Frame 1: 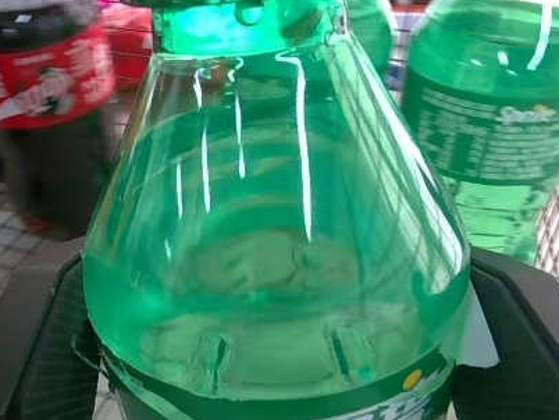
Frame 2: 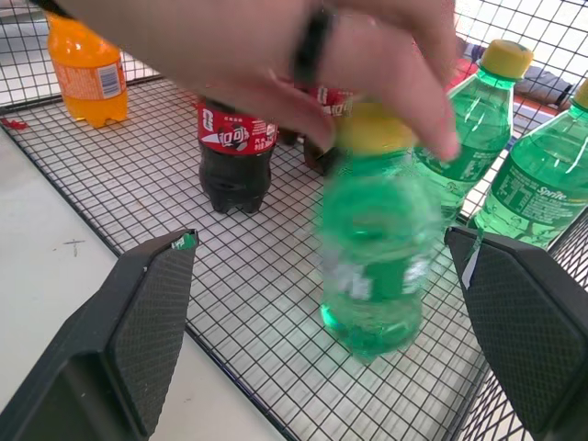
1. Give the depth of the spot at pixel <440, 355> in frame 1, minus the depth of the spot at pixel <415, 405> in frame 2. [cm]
-15.4 centimeters.
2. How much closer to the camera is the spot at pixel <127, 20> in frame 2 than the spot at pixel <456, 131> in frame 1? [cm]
10.1 centimeters.
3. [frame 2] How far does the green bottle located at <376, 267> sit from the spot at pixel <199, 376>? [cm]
13.2 centimeters.
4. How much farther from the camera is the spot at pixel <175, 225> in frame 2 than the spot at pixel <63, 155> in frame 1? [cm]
7.5 centimeters.
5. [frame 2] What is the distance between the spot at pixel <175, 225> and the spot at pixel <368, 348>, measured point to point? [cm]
18.7 centimeters.
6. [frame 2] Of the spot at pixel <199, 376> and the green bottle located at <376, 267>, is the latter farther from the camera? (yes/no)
No.
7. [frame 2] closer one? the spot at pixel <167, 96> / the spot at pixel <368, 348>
The spot at pixel <368, 348>.
